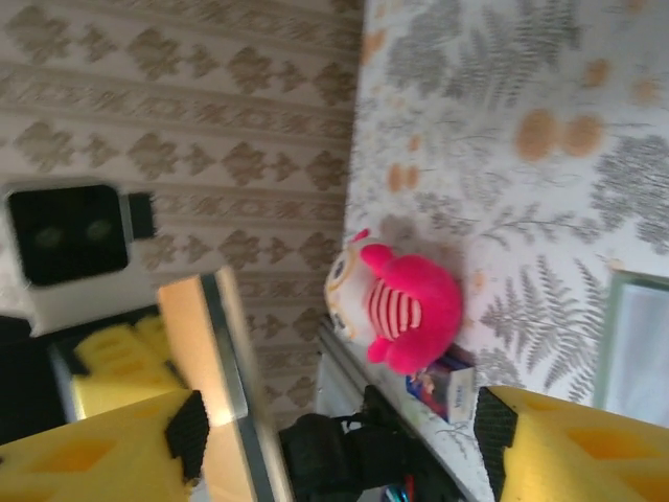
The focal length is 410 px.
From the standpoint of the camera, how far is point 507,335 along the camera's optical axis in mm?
337

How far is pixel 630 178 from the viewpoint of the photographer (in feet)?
0.803

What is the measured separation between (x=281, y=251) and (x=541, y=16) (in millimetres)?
507

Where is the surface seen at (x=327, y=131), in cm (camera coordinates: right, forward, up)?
(-1.7, 68.6, 20.0)

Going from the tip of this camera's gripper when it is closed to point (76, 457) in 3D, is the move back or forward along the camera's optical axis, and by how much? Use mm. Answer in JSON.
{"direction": "back", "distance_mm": 26}

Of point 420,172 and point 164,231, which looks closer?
point 420,172

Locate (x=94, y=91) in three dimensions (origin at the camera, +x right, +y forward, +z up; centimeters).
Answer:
(-33.6, 55.8, 22.0)

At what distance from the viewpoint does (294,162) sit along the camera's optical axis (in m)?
0.679

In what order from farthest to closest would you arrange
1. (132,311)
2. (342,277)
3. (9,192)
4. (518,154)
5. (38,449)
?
(342,277) → (518,154) → (132,311) → (9,192) → (38,449)

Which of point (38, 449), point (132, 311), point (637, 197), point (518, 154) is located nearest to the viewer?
point (38, 449)

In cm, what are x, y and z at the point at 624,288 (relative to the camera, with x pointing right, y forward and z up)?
(17.6, 24.7, -2.3)

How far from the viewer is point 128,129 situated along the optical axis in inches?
22.95

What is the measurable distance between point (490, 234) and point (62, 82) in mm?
578

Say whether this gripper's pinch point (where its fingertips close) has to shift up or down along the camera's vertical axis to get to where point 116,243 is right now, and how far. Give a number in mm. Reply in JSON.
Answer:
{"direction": "up", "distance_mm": 39}

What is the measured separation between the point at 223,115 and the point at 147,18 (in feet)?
0.518

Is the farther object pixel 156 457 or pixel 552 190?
pixel 552 190

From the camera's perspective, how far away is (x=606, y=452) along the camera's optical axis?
69 millimetres

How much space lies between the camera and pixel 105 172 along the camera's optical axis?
1.921 ft

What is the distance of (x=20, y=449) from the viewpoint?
6.4cm

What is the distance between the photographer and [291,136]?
66.7 centimetres

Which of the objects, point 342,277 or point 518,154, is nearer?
point 518,154

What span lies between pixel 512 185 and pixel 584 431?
0.293 m

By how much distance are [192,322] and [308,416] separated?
1.265 feet

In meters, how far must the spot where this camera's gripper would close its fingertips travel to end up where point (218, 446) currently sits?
0.041

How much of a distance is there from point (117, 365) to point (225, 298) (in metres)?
0.068

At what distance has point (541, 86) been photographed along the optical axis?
1.002ft

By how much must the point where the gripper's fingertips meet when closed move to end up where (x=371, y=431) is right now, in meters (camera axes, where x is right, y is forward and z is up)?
(0.038, 0.376, -0.173)
